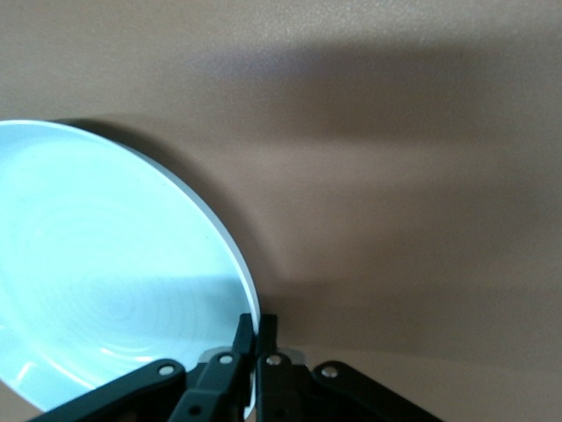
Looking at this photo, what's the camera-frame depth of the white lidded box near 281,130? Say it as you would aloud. No white lidded box visible.
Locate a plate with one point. 104,272
